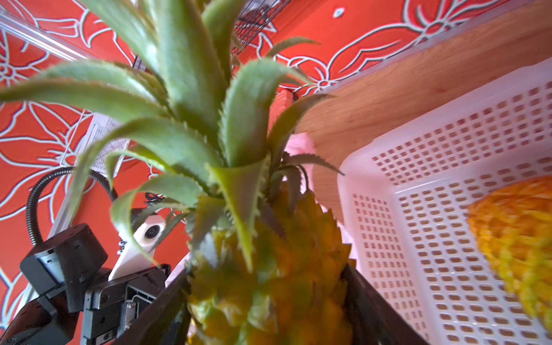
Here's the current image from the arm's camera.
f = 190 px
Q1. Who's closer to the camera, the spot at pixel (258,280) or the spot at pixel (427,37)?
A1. The spot at pixel (258,280)

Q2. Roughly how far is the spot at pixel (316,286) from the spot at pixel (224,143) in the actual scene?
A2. 5.9 cm

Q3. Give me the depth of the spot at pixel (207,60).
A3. 6.4 cm

